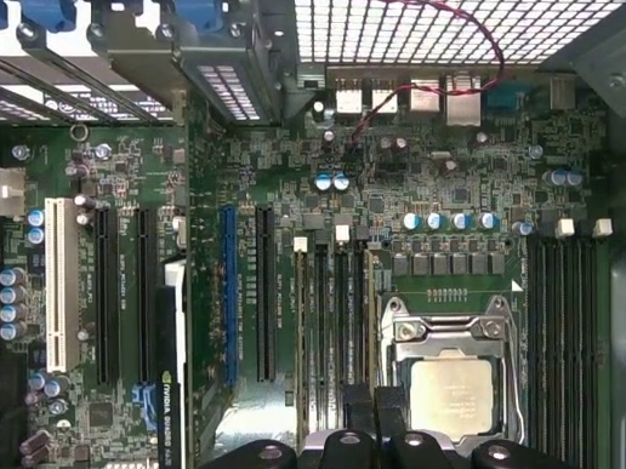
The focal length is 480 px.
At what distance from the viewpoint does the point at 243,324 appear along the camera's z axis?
256mm

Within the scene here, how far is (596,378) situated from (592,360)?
0.01 m

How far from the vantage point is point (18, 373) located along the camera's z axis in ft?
0.81

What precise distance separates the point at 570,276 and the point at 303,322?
0.474ft

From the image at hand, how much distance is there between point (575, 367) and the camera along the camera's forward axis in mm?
251

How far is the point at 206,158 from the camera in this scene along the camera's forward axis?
0.21m

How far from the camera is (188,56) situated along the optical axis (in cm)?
14.8

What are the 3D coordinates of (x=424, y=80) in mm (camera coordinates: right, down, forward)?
(53, -74, 226)

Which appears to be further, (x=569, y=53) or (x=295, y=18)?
(x=569, y=53)

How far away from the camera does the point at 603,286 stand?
0.25 m

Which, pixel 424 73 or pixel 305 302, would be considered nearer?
pixel 424 73

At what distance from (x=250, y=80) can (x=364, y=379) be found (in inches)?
6.38

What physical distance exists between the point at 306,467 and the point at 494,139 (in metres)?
0.20

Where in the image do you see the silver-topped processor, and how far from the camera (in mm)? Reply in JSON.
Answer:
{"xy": [453, 390], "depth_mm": 248}

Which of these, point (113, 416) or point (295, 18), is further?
point (113, 416)

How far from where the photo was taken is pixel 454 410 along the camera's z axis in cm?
24.8

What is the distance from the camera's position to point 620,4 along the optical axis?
153 mm

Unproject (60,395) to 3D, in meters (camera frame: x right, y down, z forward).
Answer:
(-0.131, 0.084, 0.257)
